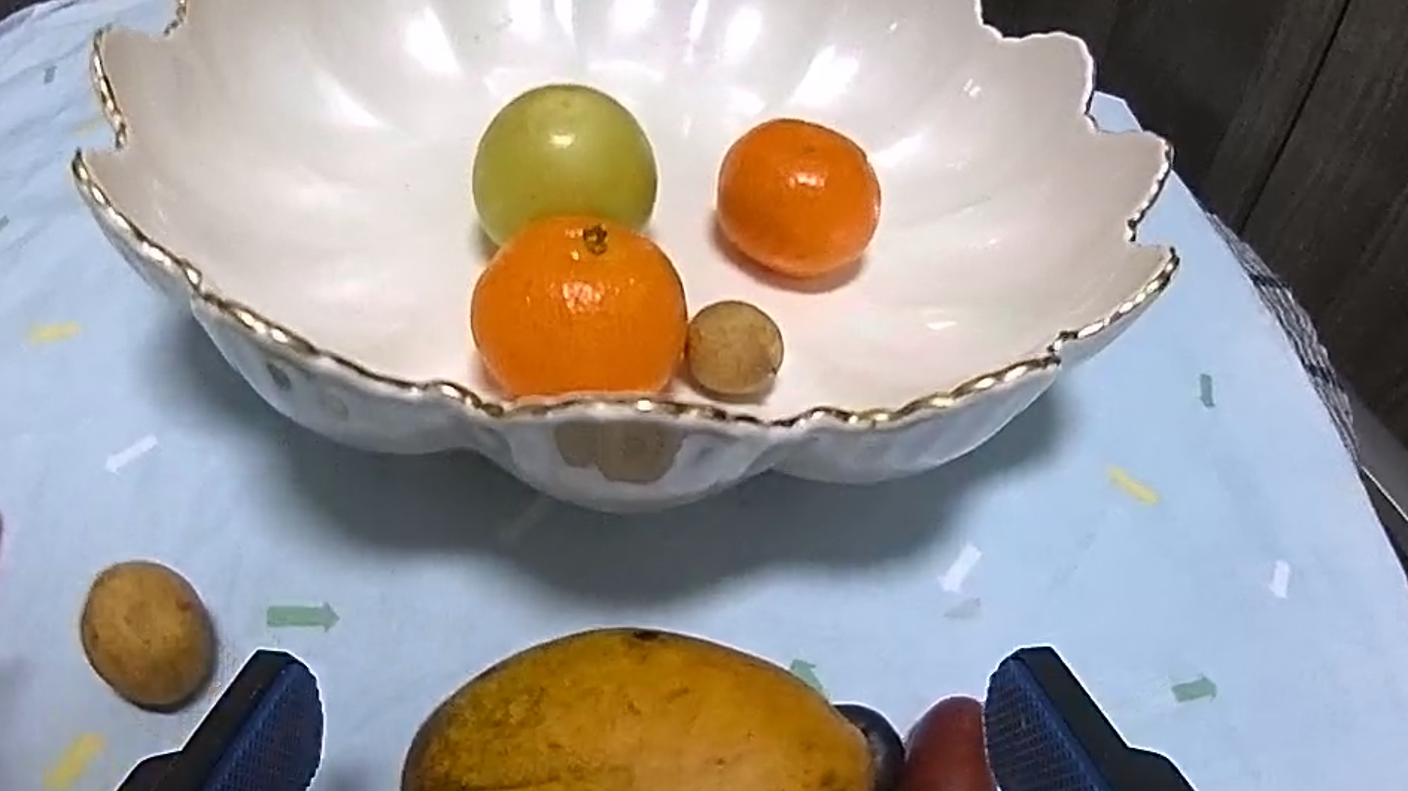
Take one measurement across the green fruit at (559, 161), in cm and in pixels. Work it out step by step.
True size ≈ 4.6 cm
Endpoints: (471, 173), (653, 150)
Size in the image = √((653 - 471)² + (173 - 150)²) = 183 px
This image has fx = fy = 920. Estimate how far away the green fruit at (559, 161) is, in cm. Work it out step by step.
Depth = focal length · true size / size in the image = 920 · 4.6 / 183 = 23.1 cm
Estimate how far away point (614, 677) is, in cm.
13.8
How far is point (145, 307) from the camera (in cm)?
22.6
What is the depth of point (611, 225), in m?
0.199
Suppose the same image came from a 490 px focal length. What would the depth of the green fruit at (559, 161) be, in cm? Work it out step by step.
Depth = focal length · true size / size in the image = 490 · 4.6 / 183 = 12.3 cm
